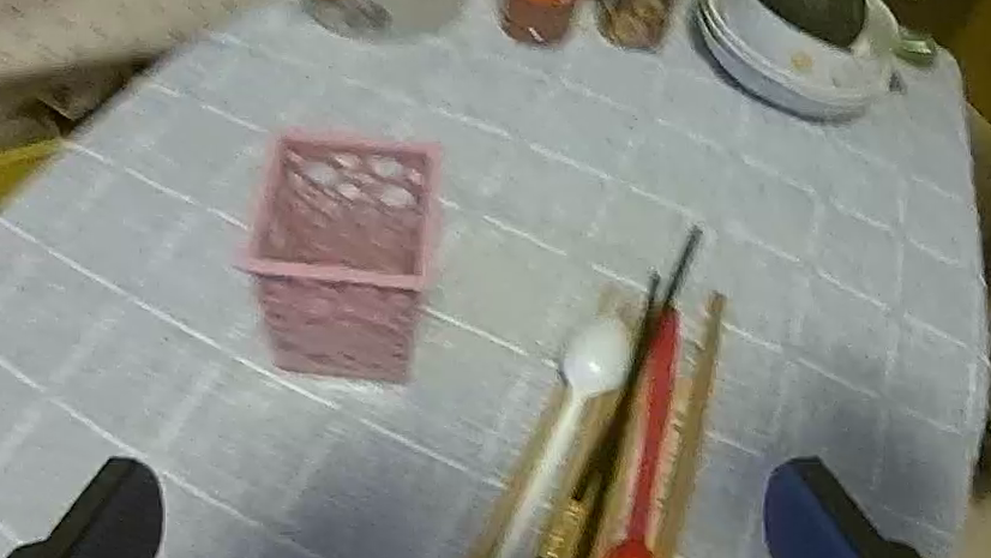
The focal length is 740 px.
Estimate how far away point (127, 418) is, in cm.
33.5
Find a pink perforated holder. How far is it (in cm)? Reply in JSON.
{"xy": [343, 233], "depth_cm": 37.5}
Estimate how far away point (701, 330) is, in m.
0.406
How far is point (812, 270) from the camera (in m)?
0.443
